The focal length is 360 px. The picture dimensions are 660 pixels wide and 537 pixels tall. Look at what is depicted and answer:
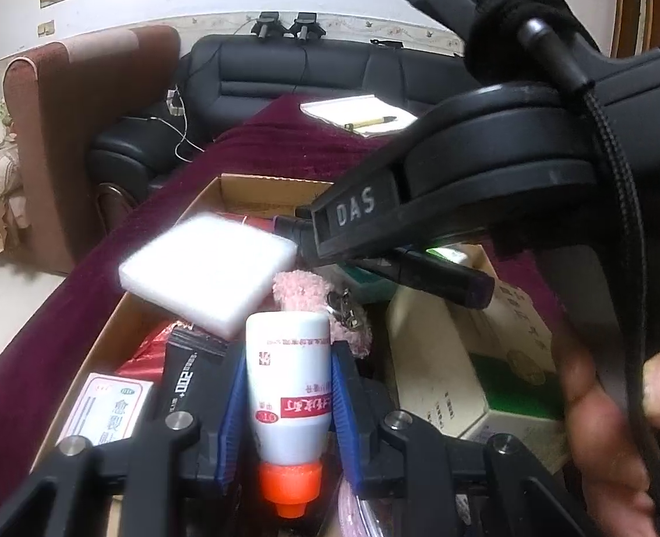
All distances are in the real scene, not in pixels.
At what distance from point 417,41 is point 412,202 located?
180.0cm

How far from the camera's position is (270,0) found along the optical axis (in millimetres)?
1372

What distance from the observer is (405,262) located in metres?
0.138

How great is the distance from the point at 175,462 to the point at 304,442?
0.140 feet

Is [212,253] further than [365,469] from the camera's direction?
Yes

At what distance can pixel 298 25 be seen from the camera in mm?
1361

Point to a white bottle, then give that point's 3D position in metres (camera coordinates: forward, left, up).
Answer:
(288, 390), at (0.099, 0.012, -0.035)

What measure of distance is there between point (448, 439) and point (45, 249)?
5.164 ft

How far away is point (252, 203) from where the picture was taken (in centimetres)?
28.9

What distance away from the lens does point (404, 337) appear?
0.500 feet

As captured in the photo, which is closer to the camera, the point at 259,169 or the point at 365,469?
the point at 365,469

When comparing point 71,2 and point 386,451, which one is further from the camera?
point 71,2

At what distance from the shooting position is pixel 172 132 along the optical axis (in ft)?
4.053

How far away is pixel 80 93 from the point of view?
0.917 m

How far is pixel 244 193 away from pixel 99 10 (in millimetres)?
2151

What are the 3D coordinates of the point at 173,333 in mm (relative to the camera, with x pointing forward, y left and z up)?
(147, 69, -29)

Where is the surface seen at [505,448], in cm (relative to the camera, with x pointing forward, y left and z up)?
(7.0, -4.3, -4.3)

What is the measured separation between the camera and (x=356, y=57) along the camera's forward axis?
1.349 meters

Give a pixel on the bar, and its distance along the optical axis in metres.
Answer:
(436, 273), 0.130 metres
